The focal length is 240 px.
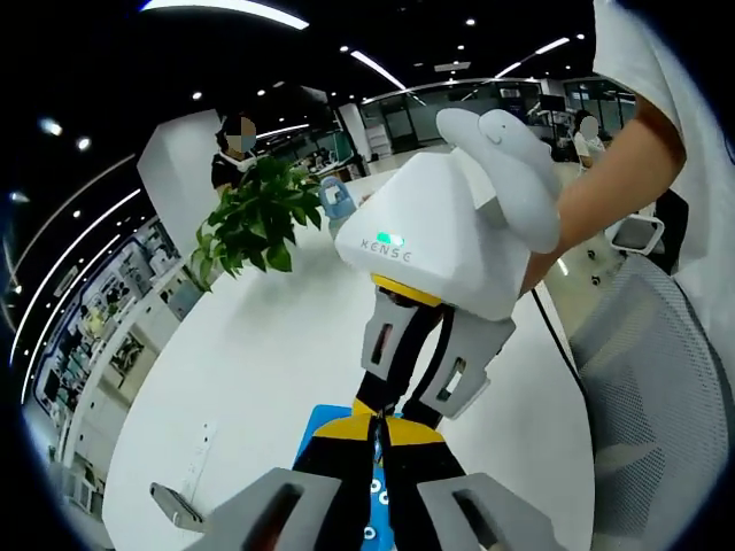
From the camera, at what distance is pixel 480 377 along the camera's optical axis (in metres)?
0.11

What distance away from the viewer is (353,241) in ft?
0.25

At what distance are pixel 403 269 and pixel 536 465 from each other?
26.9cm

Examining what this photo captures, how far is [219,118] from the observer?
2.02m

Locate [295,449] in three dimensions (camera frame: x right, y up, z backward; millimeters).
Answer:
(-118, -212, -273)

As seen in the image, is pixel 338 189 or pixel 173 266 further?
pixel 173 266

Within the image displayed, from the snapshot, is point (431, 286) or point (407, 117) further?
point (407, 117)

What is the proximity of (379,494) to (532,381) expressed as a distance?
227 millimetres

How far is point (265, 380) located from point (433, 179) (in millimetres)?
435

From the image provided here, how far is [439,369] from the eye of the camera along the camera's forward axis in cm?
12.5

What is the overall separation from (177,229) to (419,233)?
324.4cm

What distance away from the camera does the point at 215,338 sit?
550 mm

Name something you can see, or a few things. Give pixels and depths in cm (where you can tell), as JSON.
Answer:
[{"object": "grey mesh office chair", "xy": [655, 392]}, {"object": "leafy potted plant", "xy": [258, 224], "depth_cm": 43.2}]

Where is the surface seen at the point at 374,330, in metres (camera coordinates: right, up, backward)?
(-0.004, -0.021, -0.150)

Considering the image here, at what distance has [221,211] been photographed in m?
0.46

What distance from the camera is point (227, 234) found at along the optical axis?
460mm

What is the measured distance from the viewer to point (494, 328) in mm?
111

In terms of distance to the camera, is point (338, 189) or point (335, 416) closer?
point (335, 416)
